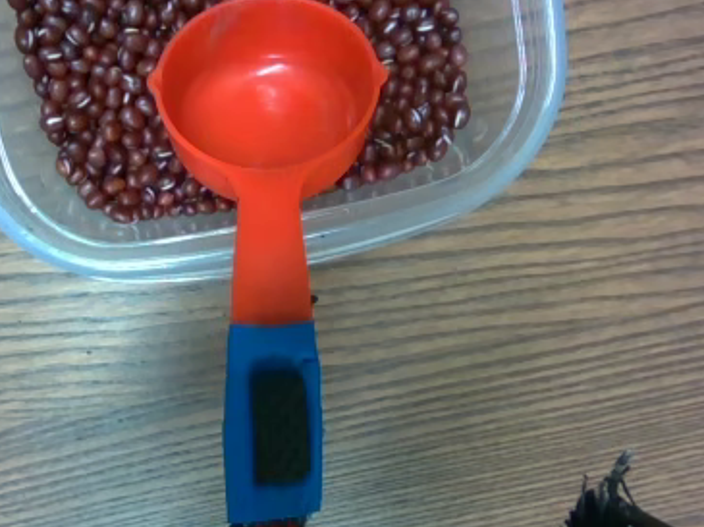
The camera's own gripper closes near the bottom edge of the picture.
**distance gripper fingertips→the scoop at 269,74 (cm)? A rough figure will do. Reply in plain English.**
About 15 centimeters straight-line.

